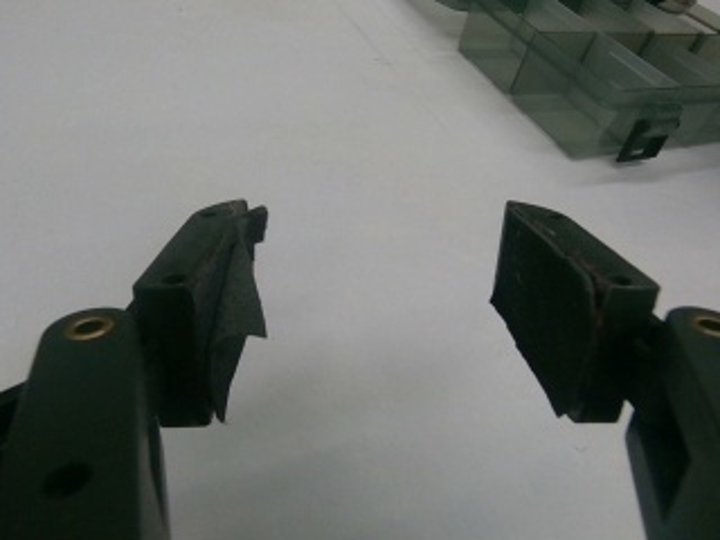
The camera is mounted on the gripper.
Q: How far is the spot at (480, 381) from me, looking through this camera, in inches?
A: 6.3 in
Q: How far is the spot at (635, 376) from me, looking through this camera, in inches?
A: 3.2 in
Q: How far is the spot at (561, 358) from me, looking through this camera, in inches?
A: 3.6 in
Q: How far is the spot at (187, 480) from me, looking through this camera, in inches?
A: 4.9 in
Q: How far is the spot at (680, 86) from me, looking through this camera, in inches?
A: 9.7 in
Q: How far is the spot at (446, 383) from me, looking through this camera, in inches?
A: 6.2 in
